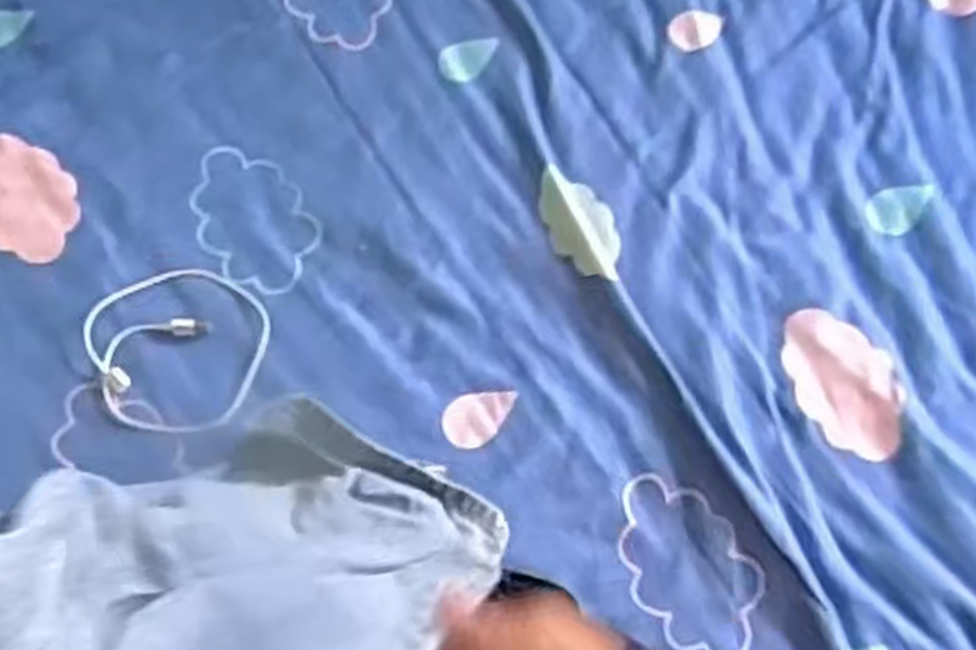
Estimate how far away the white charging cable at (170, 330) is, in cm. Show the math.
Edge pixels: (81, 336), (272, 336)
Real size: about 14.6 cm
Size in the image = 272 - 81 = 191 px
Focal length: about 1170 px
Depth = focal length * real size / size in the image = 1170 * 14.6 / 191 = 89.4 cm
